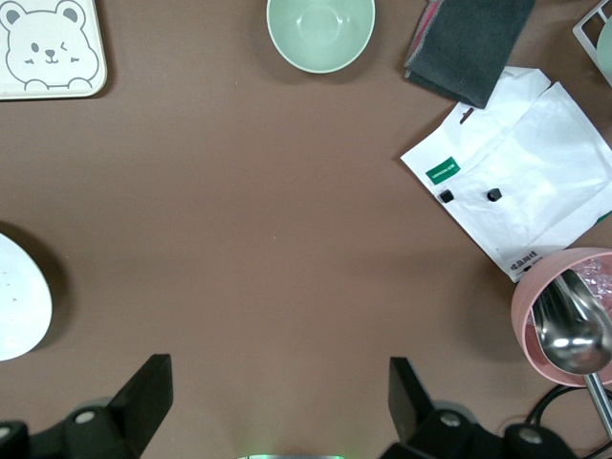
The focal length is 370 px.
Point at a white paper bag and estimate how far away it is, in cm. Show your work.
Location: (516, 172)
Endpoints: (459, 224), (583, 114)
Apparent size = √((583 − 459)² + (224 − 114)²) = 166 px
Physical size ≈ 21.1 cm
Depth = focal length × physical size / apparent size = 370 × 21.1 / 166 = 47.0 cm
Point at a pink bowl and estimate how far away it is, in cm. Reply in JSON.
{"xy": [523, 310], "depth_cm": 48.2}
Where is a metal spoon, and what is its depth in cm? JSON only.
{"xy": [574, 335], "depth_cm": 49.8}
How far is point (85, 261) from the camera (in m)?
0.549
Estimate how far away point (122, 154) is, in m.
0.503
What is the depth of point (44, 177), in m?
0.512
